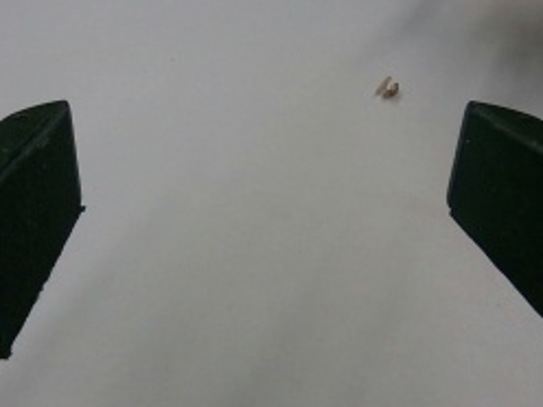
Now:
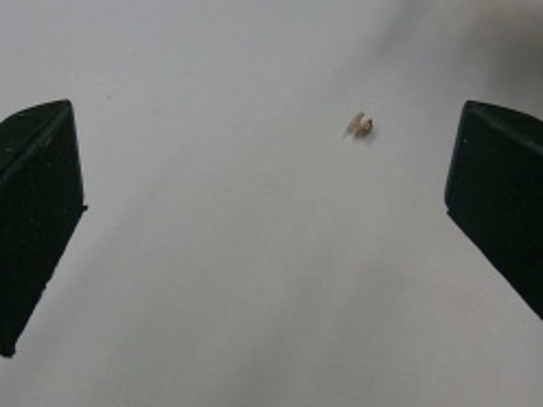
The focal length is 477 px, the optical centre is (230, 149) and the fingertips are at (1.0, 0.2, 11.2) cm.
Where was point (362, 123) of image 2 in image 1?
[389, 86]
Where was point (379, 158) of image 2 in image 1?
[402, 118]
